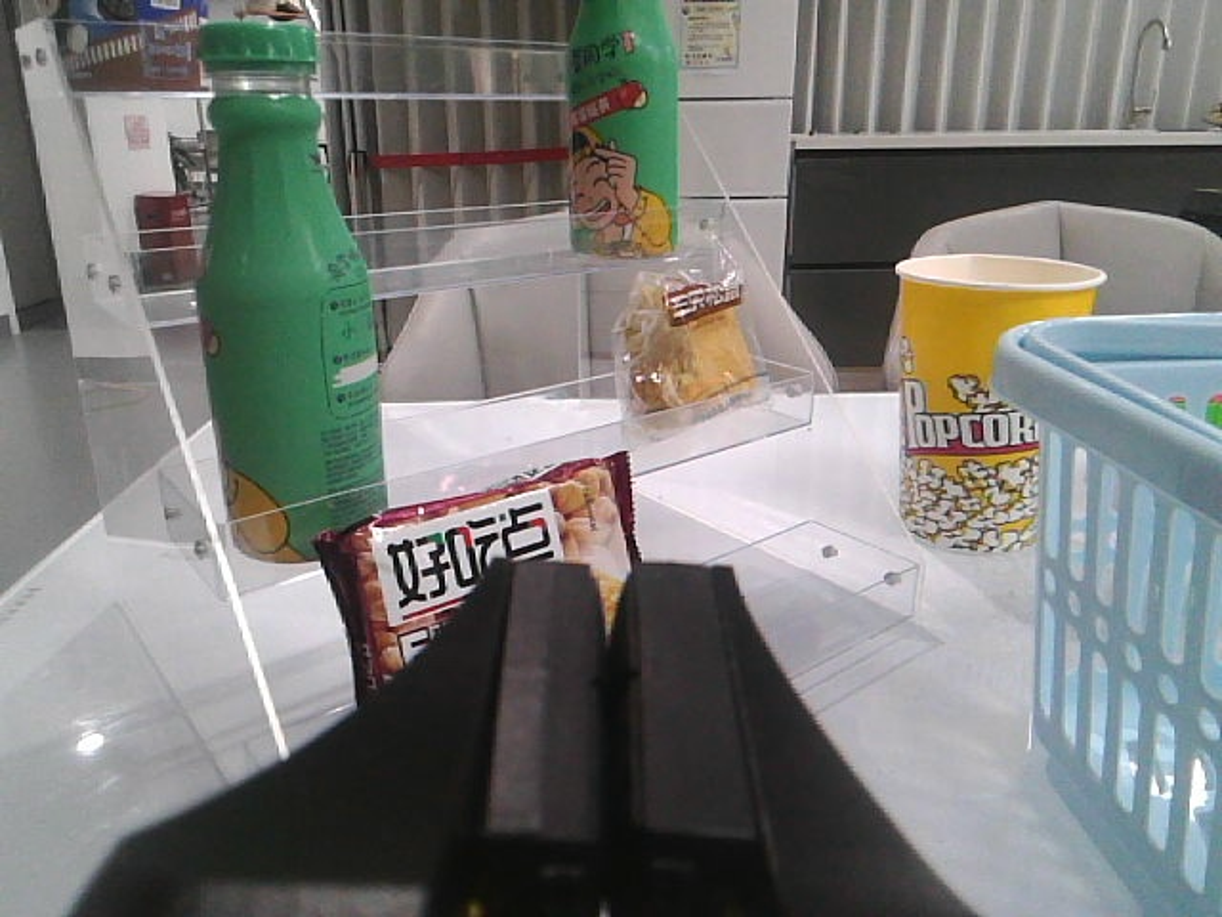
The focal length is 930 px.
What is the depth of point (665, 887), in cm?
6.9
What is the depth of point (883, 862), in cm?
6.8
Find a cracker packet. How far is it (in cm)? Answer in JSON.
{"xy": [401, 568], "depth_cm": 35.1}
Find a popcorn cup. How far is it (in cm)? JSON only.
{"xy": [969, 467], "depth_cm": 58.7}
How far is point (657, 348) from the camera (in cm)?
50.5
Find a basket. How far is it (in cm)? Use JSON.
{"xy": [1121, 392], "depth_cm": 29.9}
